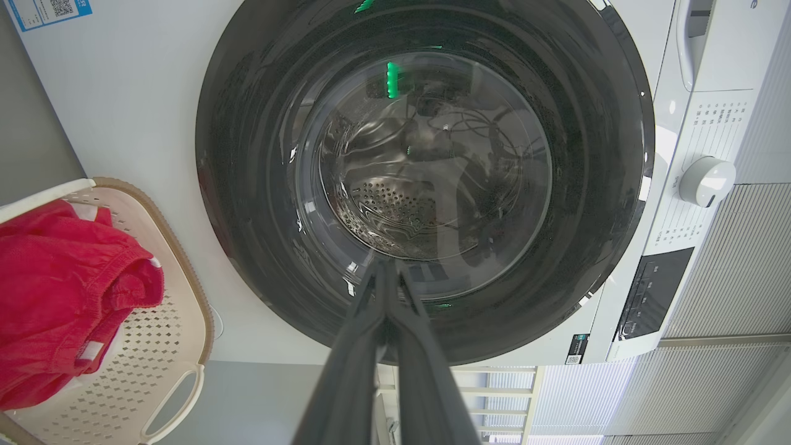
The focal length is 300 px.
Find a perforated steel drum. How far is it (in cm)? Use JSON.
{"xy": [396, 204], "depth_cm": 37.8}
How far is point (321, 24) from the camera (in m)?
0.25
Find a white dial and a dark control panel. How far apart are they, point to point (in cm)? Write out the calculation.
White dial: at (707, 180), depth ≈ 30.7 cm
Dark control panel: at (655, 290), depth ≈ 37.7 cm
Difference in the image plane ≈ 13.3 cm
Depth difference = 37.7 − 30.7 = 7.0 cm
Distance = √(difference in the image plane² + depth difference²) = √(13.3² + 7.0²) = 15.0 cm
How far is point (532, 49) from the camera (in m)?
0.26
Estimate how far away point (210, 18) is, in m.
0.27
